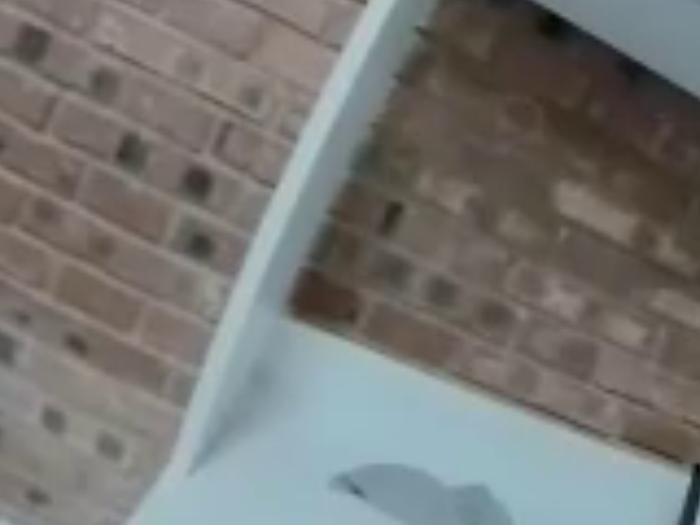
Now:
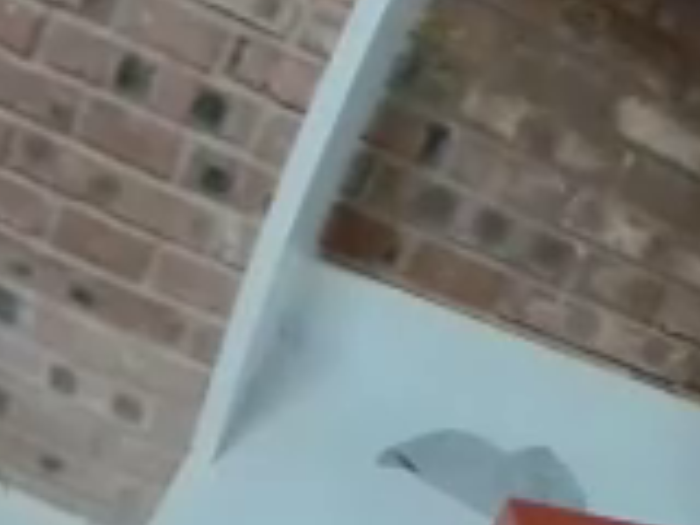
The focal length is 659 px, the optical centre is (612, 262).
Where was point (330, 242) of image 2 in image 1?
[298, 302]
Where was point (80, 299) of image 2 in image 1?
[74, 346]
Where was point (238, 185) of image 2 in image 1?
[219, 251]
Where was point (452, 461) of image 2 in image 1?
[397, 490]
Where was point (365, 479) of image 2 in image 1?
[318, 507]
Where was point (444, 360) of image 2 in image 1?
[395, 408]
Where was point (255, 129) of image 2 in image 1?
[236, 202]
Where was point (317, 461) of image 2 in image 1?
[277, 483]
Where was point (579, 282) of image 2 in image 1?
[521, 342]
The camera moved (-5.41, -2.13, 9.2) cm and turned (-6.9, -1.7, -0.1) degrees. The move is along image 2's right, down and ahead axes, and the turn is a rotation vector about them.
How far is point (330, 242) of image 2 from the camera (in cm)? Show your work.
Same point in image 1: (298, 302)
Lens distortion: too large to triangulate
Depth ~ 65.9 cm
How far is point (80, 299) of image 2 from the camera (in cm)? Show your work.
Same point in image 1: (74, 346)
Lens distortion: too large to triangulate
Depth ~ 60.5 cm
